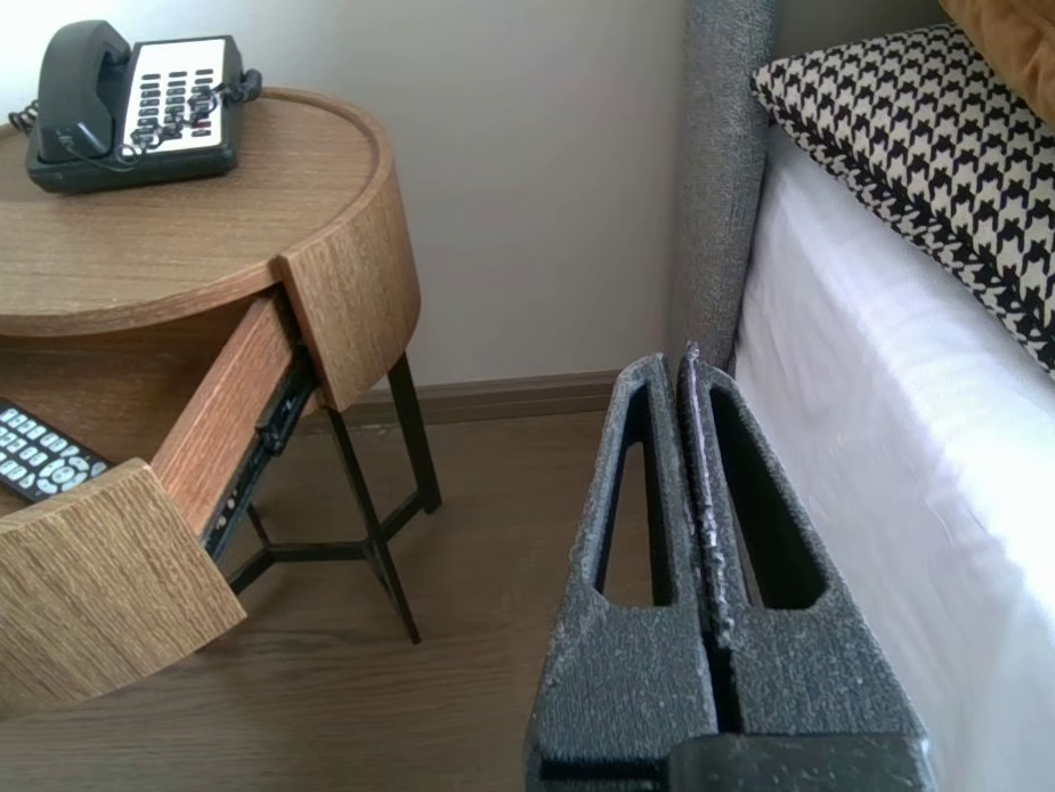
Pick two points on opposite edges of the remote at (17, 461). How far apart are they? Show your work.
Physical span ≈ 5.1 cm
Endpoints: (3, 485), (42, 421)
Span in pixels = √((42 - 3)² + (485 - 421)²) = 75 px
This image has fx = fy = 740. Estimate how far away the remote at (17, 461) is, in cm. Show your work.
Depth = focal length · physical span / span in pixels = 740 · 5.1 / 75 = 50.3 cm
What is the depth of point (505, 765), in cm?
85.4
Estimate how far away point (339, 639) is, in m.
0.968
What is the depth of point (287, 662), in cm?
94.5
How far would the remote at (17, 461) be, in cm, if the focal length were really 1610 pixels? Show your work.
Depth = focal length · physical span / span in pixels = 1610 · 5.1 / 75 = 109.5 cm
